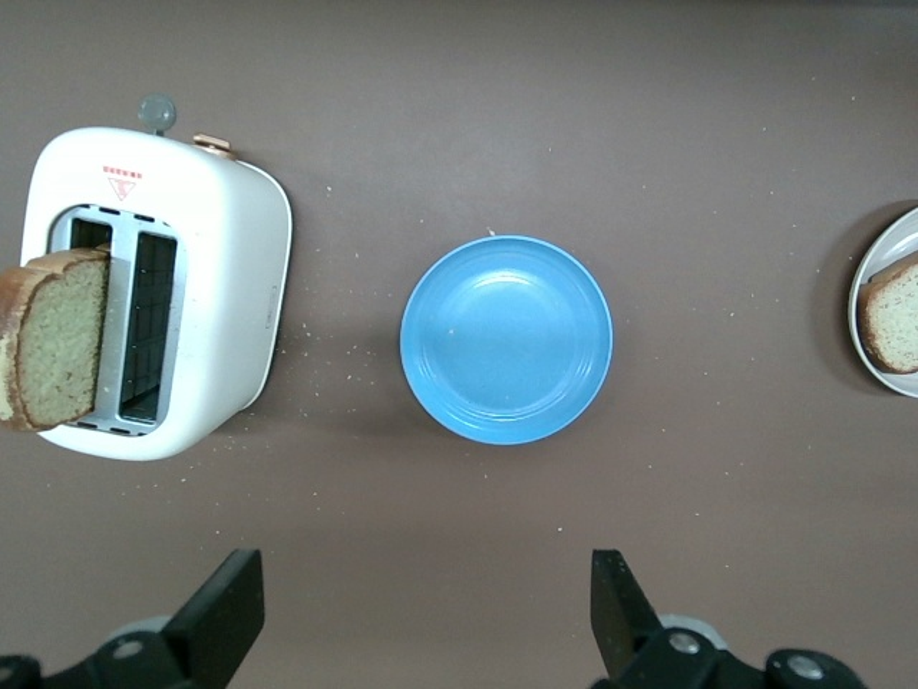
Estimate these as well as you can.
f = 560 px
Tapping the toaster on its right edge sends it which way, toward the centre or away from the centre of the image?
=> Away from the centre
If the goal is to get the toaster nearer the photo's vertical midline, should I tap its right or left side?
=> Left
